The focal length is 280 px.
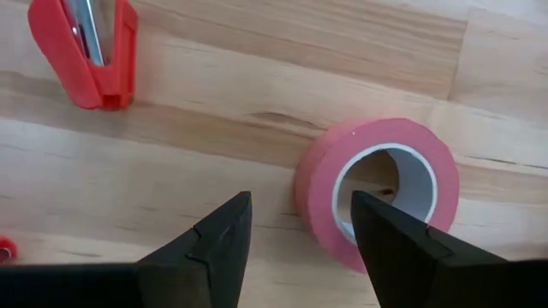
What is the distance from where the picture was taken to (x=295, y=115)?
0.122 meters

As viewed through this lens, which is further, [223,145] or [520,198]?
[520,198]

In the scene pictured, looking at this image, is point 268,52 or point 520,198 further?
point 520,198

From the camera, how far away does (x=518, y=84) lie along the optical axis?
0.437 ft

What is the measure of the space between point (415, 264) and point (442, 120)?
0.089 meters

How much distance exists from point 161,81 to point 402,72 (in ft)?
0.344

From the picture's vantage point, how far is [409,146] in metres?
0.107

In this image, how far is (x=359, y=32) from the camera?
4.77 inches

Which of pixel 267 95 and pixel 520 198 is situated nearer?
pixel 267 95

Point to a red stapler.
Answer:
(83, 51)

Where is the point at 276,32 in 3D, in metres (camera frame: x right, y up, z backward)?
(-0.001, 0.051, -0.117)

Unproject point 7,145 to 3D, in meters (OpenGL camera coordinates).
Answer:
(-0.107, 0.004, -0.109)

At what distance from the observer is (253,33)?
116 millimetres

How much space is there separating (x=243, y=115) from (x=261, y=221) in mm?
47

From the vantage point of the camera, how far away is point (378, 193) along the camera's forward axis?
0.129 m

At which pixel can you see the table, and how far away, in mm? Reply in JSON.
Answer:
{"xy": [214, 111], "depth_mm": 117}

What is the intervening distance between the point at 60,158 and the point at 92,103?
0.101 feet

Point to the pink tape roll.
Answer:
[376, 192]

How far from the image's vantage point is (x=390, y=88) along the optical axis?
12.6cm

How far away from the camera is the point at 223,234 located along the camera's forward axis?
2.76 inches
